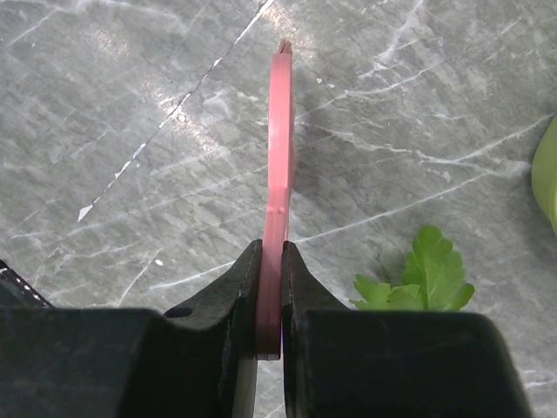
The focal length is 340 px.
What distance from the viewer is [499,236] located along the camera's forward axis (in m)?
0.293

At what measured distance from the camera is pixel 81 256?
34.7cm

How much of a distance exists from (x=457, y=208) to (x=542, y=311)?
128 mm

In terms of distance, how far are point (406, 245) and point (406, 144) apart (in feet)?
0.290

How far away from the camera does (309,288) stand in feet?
0.292

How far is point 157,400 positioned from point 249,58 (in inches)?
11.03

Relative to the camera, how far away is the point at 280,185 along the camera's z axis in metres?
0.161

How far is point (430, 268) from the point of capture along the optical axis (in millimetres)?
284

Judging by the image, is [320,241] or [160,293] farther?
[160,293]

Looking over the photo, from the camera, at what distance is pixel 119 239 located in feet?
1.104

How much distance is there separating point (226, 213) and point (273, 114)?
0.173 metres

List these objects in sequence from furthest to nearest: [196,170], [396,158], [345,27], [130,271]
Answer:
[130,271] → [196,170] → [396,158] → [345,27]

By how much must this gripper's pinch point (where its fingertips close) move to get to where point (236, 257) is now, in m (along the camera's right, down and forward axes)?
(-0.041, 0.029, 0.178)

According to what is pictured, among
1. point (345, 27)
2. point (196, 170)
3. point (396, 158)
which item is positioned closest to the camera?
point (345, 27)

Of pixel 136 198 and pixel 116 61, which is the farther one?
pixel 136 198

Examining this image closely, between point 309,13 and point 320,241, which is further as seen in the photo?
point 320,241

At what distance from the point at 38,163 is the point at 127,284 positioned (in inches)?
5.68

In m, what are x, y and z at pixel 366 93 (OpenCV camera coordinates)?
(0.066, -0.091, 0.274)

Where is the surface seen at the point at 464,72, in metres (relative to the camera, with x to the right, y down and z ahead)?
(0.138, -0.103, 0.261)

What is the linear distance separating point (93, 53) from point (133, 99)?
5.0 centimetres

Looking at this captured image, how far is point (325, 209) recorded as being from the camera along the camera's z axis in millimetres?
304

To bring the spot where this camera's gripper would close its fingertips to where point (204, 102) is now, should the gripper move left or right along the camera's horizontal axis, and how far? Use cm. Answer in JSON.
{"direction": "left", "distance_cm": 6.3}

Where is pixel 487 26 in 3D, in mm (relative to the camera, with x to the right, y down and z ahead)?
(150, -134, 251)

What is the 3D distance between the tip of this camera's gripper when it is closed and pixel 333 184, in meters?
0.160

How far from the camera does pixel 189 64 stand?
283 mm

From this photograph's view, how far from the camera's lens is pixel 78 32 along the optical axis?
286 millimetres

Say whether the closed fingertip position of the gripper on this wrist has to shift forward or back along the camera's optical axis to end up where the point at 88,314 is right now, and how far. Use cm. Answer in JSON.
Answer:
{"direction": "back", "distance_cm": 11.6}
